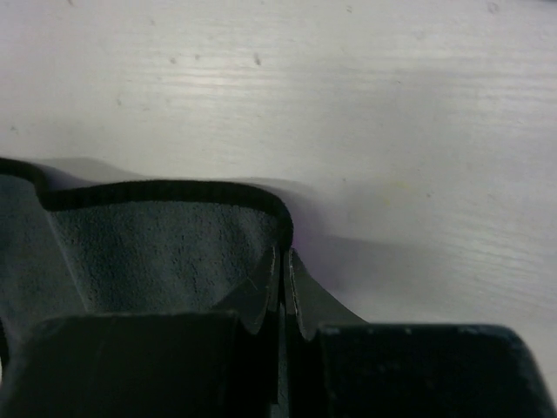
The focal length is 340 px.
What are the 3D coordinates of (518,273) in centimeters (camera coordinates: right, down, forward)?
(9.5, 2.4, 13.8)

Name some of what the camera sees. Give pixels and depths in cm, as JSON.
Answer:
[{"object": "cloth", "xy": [156, 252], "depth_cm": 18.9}]

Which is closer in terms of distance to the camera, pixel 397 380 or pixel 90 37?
pixel 397 380

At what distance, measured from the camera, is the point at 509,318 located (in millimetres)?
144

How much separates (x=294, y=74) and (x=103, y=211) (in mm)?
127

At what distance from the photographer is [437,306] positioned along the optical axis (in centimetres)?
15.3

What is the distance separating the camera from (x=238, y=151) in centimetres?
16.3

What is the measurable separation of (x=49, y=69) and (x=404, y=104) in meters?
0.19

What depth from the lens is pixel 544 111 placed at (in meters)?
0.12

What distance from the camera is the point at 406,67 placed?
0.13 m

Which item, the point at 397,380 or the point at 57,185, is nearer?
the point at 397,380

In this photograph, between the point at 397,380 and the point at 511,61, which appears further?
the point at 511,61

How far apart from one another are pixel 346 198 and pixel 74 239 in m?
0.15

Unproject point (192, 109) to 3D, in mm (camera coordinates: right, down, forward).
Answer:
(-45, -51, 165)

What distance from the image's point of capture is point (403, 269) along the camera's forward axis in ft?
0.50

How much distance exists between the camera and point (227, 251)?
175 millimetres

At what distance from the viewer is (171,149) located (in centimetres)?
17.5

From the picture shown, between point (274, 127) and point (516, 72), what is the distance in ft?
0.31
